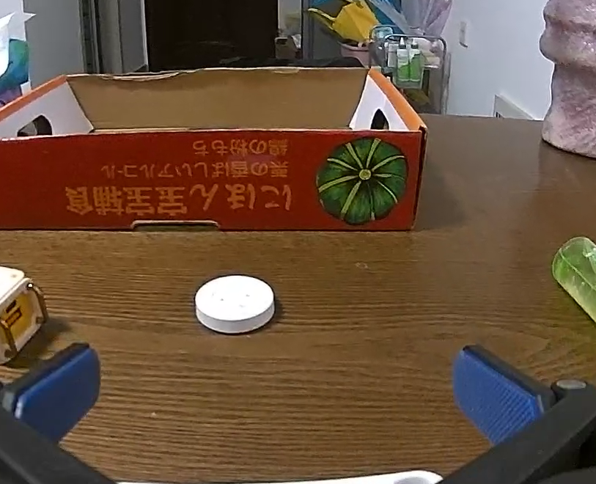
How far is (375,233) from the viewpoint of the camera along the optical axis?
0.36 metres

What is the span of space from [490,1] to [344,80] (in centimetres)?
123.0

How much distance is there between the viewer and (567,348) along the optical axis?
0.826ft

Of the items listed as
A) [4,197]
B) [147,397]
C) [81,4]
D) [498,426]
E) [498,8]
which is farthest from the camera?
[81,4]

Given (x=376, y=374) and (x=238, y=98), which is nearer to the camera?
(x=376, y=374)

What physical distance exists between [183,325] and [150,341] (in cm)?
2.0

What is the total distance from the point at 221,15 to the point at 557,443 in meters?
4.84

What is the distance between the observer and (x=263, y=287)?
285 mm

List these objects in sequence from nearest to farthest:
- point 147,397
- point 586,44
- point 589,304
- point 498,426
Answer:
point 498,426 < point 147,397 < point 589,304 < point 586,44

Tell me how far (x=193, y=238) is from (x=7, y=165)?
140 millimetres

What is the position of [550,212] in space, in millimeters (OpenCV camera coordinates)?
(199, -22, 398)

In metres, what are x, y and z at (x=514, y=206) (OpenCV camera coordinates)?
(0.170, -0.027, 0.404)

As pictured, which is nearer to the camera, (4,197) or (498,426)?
(498,426)

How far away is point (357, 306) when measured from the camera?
0.951 ft

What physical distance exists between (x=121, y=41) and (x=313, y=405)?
416.4 centimetres

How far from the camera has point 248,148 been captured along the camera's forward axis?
1.089ft

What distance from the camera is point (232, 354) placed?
253 millimetres

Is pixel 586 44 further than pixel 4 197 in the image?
Yes

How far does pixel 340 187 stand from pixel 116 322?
0.531ft

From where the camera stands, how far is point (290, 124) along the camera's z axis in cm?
55.1

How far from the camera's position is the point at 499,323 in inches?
10.81

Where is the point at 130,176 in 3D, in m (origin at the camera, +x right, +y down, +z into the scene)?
(-0.108, -0.042, 0.339)

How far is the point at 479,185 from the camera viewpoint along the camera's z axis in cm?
43.8
